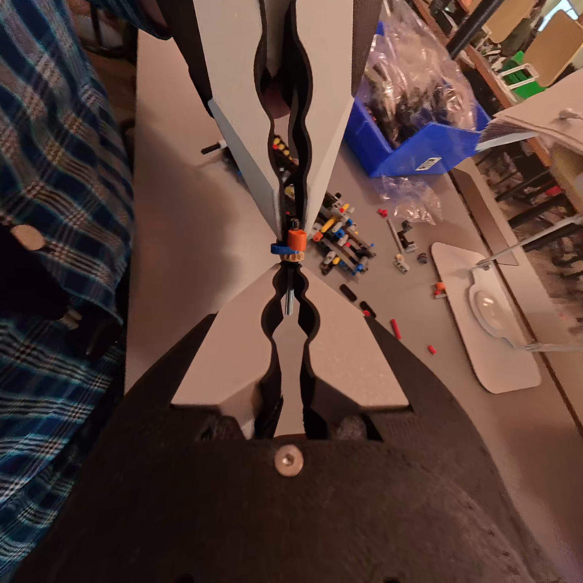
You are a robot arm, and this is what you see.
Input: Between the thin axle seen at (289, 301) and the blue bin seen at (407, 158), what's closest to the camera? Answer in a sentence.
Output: Checking the thin axle seen at (289, 301) against the blue bin seen at (407, 158), the one with less depth is the thin axle.
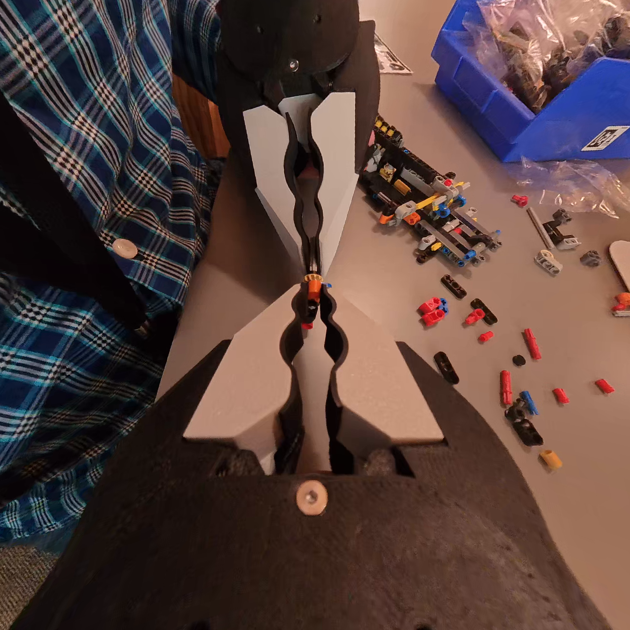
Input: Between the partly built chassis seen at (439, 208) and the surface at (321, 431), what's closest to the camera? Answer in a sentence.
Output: Checking the partly built chassis seen at (439, 208) against the surface at (321, 431), the one with less depth is the surface at (321, 431).
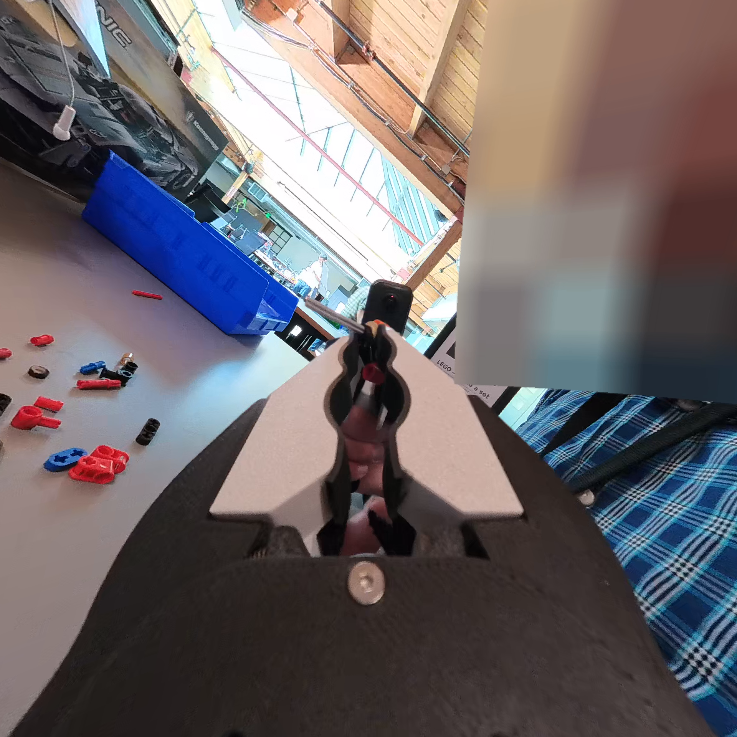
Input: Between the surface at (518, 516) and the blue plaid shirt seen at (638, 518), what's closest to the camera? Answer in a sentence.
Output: Checking the surface at (518, 516) against the blue plaid shirt seen at (638, 518), the one with less depth is the surface at (518, 516).
